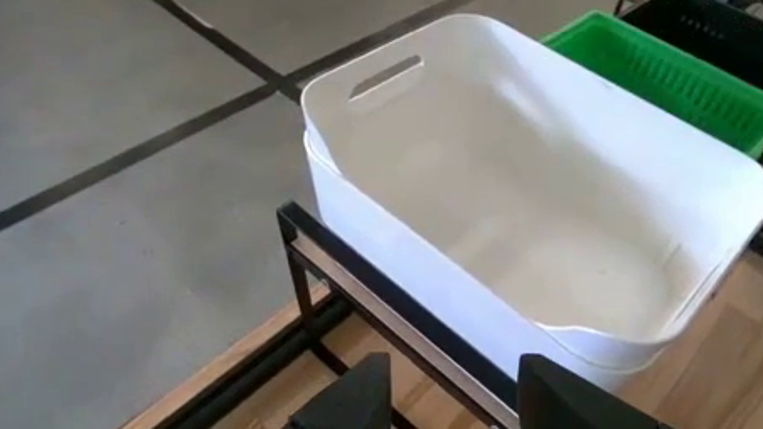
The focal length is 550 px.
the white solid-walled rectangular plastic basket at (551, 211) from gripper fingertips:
10.7 inches
